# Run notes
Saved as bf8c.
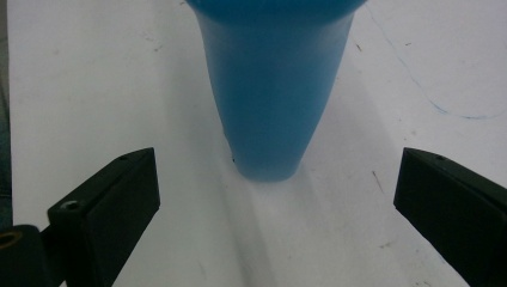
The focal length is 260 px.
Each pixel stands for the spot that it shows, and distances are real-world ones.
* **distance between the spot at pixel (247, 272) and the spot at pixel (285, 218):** 4 cm
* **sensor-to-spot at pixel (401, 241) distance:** 16 cm
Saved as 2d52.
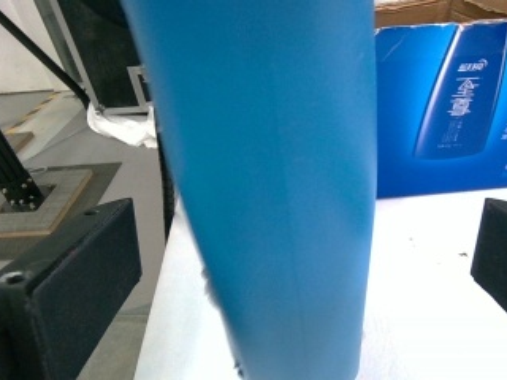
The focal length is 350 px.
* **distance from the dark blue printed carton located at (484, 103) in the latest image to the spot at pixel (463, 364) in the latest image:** 21 cm
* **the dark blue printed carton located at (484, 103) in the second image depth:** 28 cm
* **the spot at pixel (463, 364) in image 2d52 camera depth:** 21 cm
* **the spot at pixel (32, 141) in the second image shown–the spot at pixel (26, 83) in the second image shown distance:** 120 cm
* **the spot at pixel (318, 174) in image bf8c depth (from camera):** 17 cm
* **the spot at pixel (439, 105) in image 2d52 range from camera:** 28 cm
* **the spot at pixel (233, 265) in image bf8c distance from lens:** 16 cm
